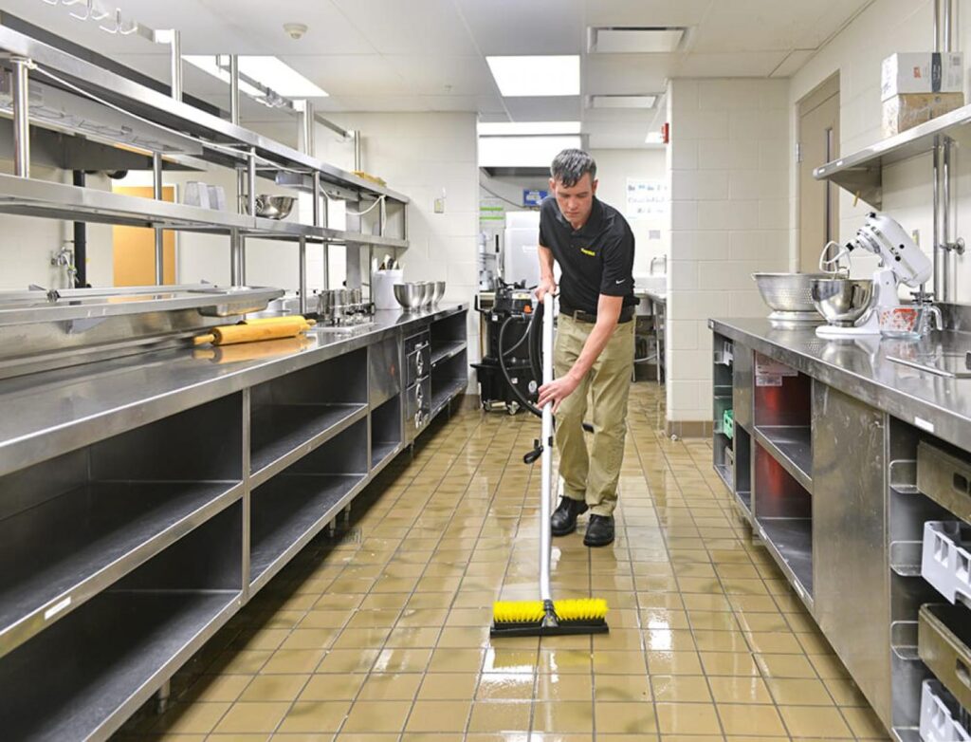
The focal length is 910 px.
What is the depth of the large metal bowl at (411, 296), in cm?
620.3
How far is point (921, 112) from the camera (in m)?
3.44
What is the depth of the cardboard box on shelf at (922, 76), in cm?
343.9
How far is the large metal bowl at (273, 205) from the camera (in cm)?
510.2
